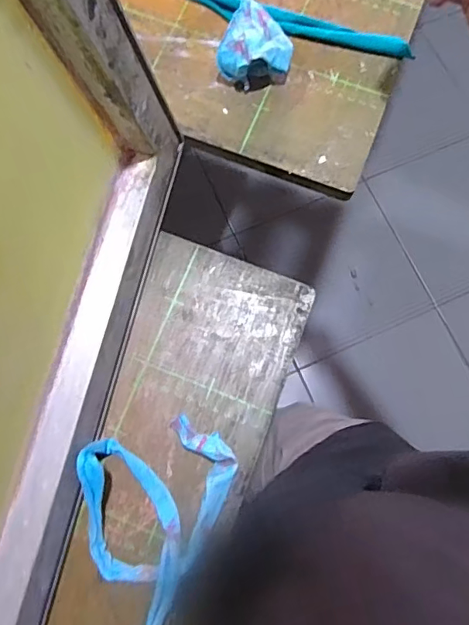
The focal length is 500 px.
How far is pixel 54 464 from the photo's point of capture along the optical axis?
1.035ft

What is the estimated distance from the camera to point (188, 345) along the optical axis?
0.374 meters

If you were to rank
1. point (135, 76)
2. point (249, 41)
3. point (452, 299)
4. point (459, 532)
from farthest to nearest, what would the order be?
point (452, 299), point (249, 41), point (135, 76), point (459, 532)

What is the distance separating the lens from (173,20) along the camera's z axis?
432mm

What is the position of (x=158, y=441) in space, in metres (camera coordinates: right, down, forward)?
(-0.053, 0.090, 0.362)

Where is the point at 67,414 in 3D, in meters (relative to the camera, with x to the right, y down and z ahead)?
(-0.104, 0.063, 0.321)

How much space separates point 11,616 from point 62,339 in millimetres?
156

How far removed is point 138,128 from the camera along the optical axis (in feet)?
1.071

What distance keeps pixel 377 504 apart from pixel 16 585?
21.0 centimetres

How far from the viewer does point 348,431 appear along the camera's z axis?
1.953ft

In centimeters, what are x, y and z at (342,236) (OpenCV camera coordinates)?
(29.2, -20.7, 134.4)

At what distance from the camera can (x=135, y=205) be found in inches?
13.87

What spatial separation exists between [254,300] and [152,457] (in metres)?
0.132

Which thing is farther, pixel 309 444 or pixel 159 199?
pixel 309 444

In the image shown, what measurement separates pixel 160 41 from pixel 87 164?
0.184 metres

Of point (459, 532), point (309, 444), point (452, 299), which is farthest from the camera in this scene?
point (452, 299)

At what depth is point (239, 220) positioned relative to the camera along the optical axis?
1.309m

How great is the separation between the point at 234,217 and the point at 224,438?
1010 mm

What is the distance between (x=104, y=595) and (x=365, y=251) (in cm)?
114.9

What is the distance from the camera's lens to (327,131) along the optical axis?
0.410 m

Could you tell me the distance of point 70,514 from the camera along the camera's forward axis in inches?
13.12

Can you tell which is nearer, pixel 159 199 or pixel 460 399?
pixel 159 199

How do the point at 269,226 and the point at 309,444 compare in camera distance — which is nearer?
the point at 309,444
